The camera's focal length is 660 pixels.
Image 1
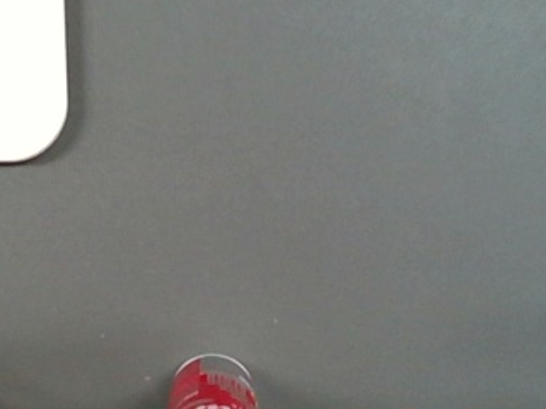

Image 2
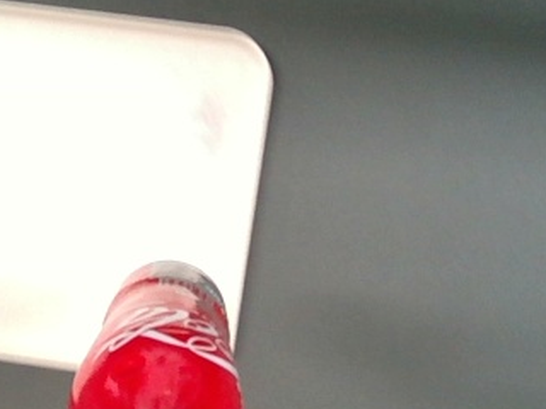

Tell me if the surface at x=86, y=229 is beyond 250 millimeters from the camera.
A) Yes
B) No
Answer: A
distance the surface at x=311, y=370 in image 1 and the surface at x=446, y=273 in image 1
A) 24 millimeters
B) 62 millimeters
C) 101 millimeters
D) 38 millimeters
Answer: C
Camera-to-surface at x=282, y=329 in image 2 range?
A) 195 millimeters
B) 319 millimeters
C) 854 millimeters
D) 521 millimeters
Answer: D
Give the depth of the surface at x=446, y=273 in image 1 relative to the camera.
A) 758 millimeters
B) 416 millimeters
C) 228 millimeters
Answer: B
